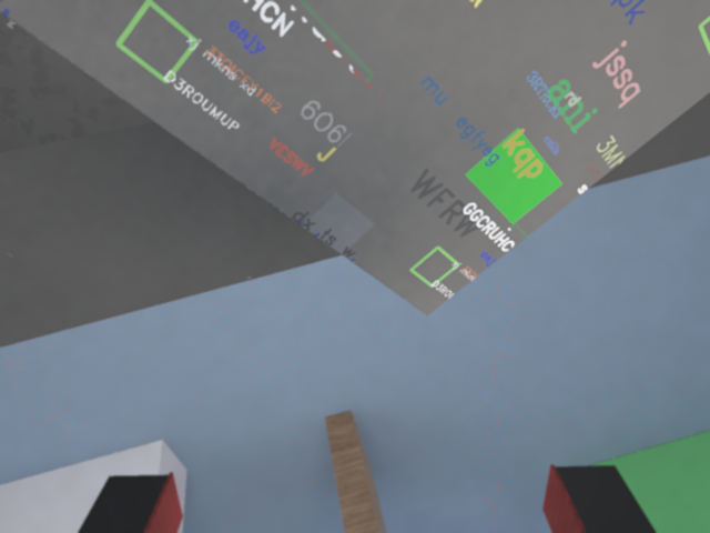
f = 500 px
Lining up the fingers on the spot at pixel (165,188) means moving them 9.9 cm left and 3.0 cm up.
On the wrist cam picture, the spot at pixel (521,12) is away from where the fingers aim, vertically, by 10.7 cm up.
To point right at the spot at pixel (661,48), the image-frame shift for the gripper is up.
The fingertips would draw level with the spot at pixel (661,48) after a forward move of 10.4 cm.
